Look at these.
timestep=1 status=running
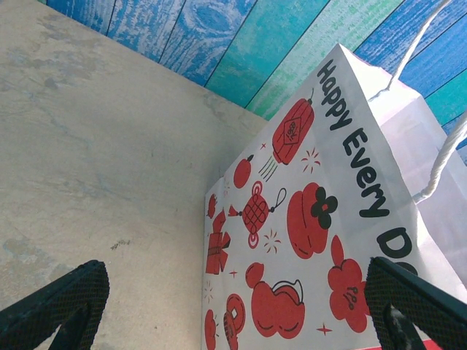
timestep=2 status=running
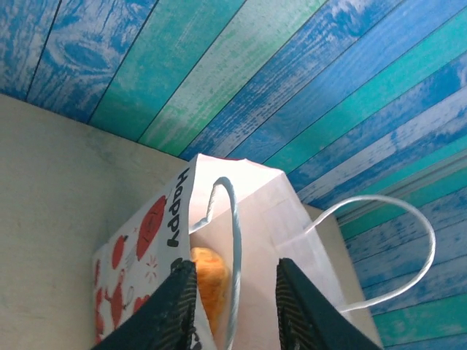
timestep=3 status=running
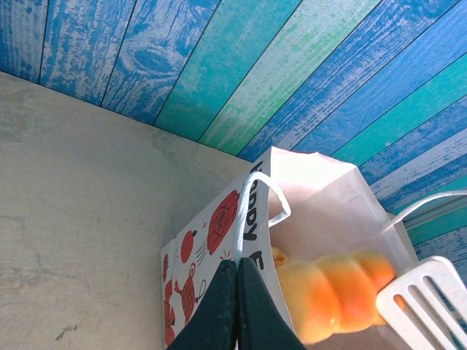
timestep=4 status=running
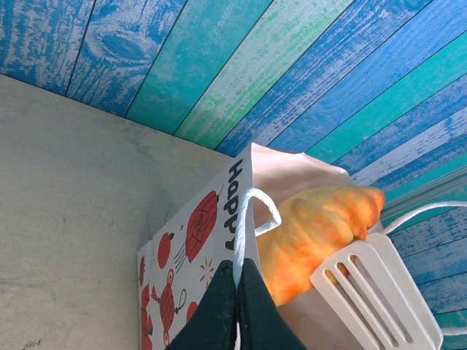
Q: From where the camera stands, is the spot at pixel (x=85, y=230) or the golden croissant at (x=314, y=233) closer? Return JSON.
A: {"value": "golden croissant at (x=314, y=233)"}
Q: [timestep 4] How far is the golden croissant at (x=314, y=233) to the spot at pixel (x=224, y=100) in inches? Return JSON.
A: {"value_in": 14.2}
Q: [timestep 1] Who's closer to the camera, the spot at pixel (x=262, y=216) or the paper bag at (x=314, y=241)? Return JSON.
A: {"value": "paper bag at (x=314, y=241)"}
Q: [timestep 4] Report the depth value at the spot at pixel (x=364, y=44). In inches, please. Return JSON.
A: {"value_in": 17.4}
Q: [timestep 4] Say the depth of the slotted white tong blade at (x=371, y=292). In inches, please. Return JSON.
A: {"value_in": 7.8}
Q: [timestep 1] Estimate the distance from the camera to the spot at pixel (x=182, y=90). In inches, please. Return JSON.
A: {"value_in": 19.8}
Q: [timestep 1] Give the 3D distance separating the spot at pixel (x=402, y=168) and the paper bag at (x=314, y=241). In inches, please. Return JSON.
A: {"value_in": 5.3}
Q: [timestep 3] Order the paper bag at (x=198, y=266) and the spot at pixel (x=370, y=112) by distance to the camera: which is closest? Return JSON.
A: {"value": "paper bag at (x=198, y=266)"}
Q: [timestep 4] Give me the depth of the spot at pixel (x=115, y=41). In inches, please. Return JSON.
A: {"value_in": 15.6}
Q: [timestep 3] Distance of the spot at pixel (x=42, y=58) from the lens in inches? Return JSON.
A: {"value_in": 16.7}
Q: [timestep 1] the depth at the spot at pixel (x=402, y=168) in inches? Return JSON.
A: {"value_in": 10.7}
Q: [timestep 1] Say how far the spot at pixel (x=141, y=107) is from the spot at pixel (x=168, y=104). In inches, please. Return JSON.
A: {"value_in": 1.9}
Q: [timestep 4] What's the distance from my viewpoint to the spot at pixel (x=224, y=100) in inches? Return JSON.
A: {"value_in": 19.9}
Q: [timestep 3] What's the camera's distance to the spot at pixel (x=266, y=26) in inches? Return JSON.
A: {"value_in": 16.1}
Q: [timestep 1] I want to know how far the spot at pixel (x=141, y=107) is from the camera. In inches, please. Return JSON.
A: {"value_in": 17.1}
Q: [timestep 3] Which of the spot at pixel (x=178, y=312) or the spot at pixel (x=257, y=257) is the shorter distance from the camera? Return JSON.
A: {"value": "spot at pixel (x=257, y=257)"}
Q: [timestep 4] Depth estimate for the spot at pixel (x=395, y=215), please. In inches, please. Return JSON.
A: {"value_in": 35.8}
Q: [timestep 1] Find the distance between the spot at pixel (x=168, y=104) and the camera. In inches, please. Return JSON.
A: {"value_in": 18.4}
